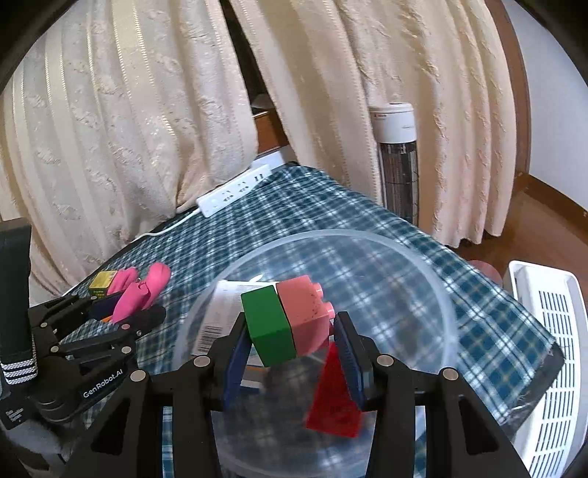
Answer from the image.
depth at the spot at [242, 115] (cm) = 39.5
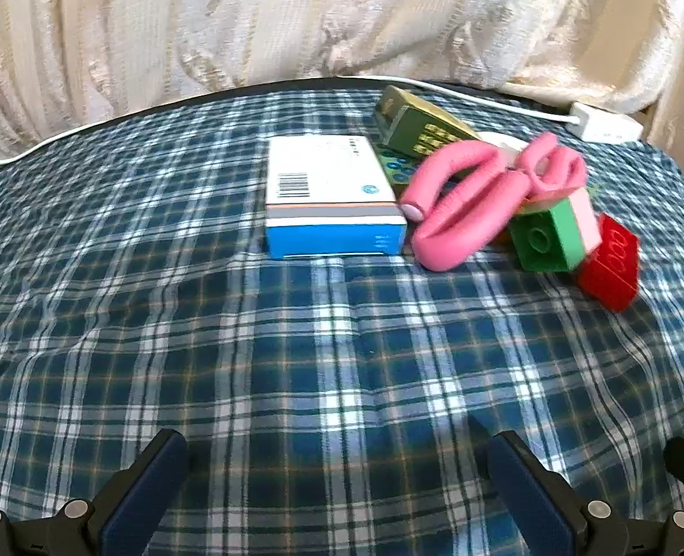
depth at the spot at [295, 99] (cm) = 35.2
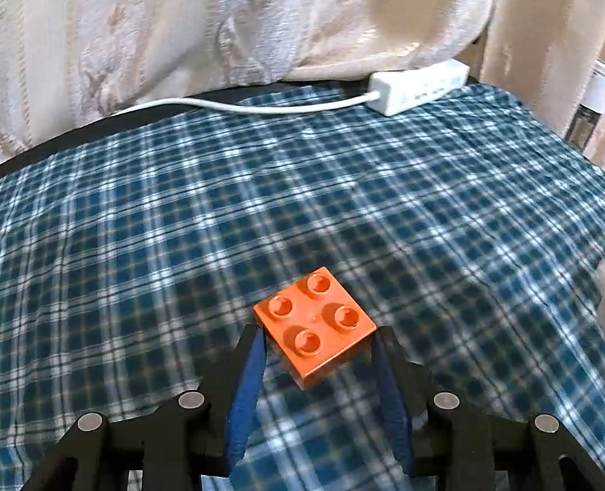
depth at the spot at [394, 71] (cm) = 34.5
